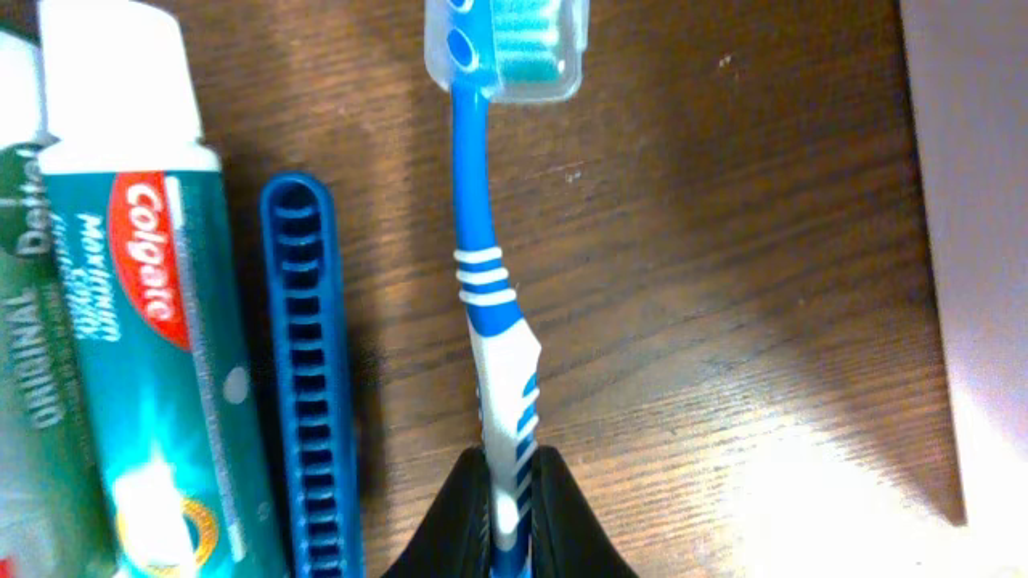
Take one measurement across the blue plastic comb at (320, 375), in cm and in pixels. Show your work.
True size ≈ 1.1 cm
Edge pixels: (278, 379), (347, 373)
Size in the image = √((347 − 278)² + (379 − 373)²) = 69 px
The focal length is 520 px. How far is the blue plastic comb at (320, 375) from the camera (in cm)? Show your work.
Depth = focal length × true size ÷ size in the image = 520 × 1.1 ÷ 69 = 8.3 cm
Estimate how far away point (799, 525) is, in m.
0.11
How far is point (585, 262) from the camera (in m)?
0.10
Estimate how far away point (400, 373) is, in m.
0.10
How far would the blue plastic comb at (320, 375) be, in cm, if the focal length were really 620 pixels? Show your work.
Depth = focal length × true size ÷ size in the image = 620 × 1.1 ÷ 69 = 9.9 cm
